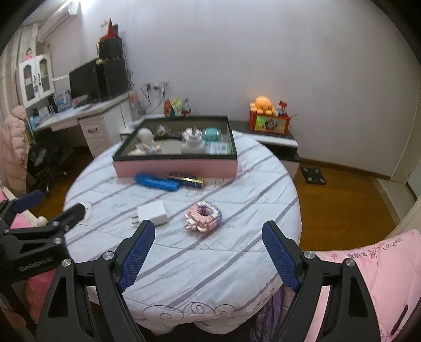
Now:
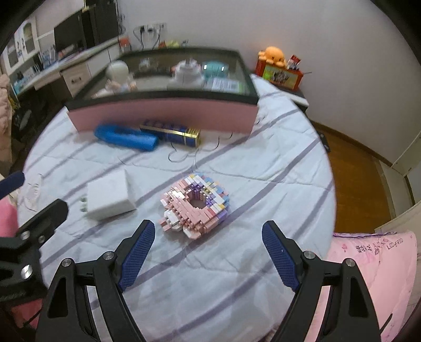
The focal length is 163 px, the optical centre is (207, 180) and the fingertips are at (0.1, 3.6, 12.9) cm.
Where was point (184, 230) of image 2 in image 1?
[197, 227]
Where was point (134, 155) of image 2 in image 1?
[164, 193]
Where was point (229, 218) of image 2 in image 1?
[222, 223]
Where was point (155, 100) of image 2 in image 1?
[174, 159]
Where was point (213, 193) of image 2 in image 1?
[212, 209]
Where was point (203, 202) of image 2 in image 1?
[207, 213]
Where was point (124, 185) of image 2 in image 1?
[162, 207]
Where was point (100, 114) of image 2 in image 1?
[137, 166]
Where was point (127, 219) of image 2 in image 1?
[163, 227]
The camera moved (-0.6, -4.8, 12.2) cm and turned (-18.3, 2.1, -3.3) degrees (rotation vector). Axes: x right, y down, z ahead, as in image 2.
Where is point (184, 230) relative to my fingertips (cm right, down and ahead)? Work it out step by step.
Match in image 1: (197, 227)
Lens distortion: small
With the camera's turn undone = (197, 227) rotated by (18.3, -2.1, 3.3) degrees = (190, 173)
Disparity in y = 173 - 230 = -57 px
Pixels from centre = 173 - 180 = -7 px
Depth = (focal length * move down - pixels from centre * move ahead) / disparity = (163 * (-4.8) - (-7) * 12.2) / (-57) = (-782.4 - (-85.4)) / (-57) = -697 / (-57) = 12.2 cm
Right of the camera ≈ -1.8 cm
Down from the camera ≈ 3.9 cm
From the fingertips = (right, down, depth) - fingertips = (-1.8, 3.9, 12.2) - (0.1, 3.6, 12.9) = (-1.9, 0.3, -0.7) cm
Would the fingertips close on that exact spot? yes
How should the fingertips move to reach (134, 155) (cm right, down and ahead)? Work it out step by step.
Match in image 1: (164, 193)
Lens distortion: too large to triangulate
Depth by eye ≈ 18.0 cm
Right of the camera ≈ -8.7 cm
Down from the camera ≈ -2.9 cm
From the fingertips = (right, down, depth) - fingertips = (-8.7, -2.9, 18.0) - (0.1, 3.6, 12.9) = (-8.8, -6.5, 5.1) cm
Would the fingertips close on that exact spot? no
